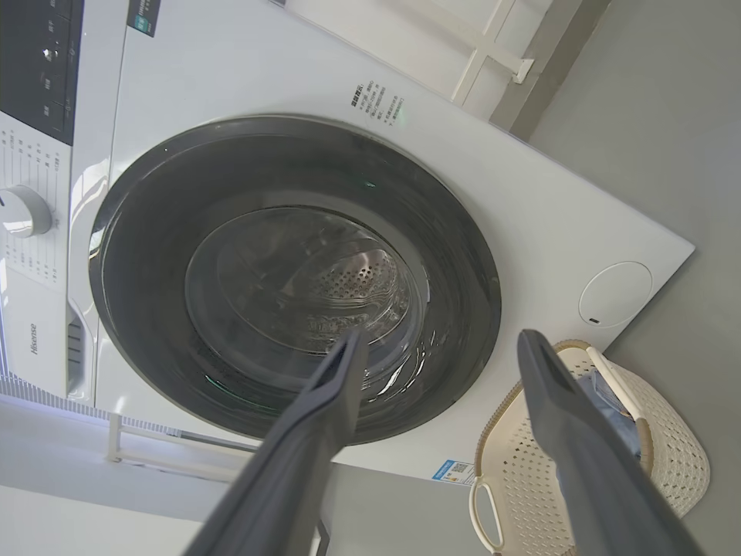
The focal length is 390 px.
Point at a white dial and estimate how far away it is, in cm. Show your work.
Pixel: (21, 211)
Opposite edges: (15, 185), (28, 236)
Size in the image = √((28 - 15)² + (236 - 185)²) = 53 px
True size ≈ 5.3 cm
Depth = focal length · true size / size in the image = 390 · 5.3 / 53 = 39.0 cm
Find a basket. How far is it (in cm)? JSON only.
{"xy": [515, 468], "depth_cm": 58.8}
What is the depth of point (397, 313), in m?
0.54
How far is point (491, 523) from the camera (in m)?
0.52
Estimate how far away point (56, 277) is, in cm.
43.2
